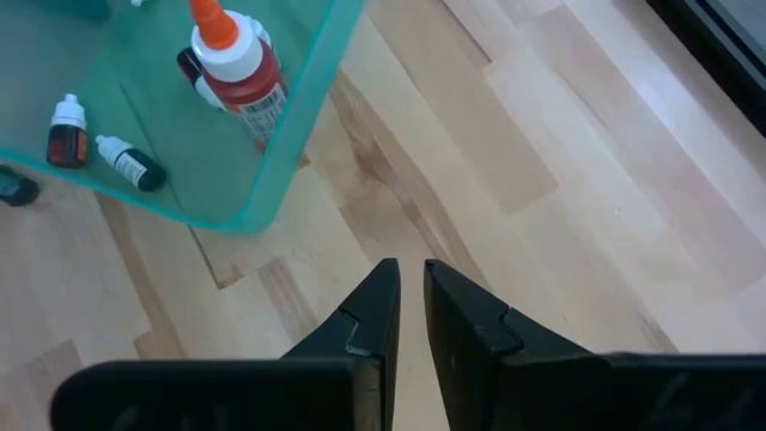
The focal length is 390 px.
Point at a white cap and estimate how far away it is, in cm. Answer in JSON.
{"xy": [70, 111], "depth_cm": 24.6}
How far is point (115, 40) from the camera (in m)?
0.276
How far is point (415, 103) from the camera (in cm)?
26.7
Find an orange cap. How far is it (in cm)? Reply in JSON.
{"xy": [219, 31], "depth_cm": 15.9}
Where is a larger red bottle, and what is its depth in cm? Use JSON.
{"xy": [243, 77], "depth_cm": 17.2}
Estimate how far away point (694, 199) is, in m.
0.251
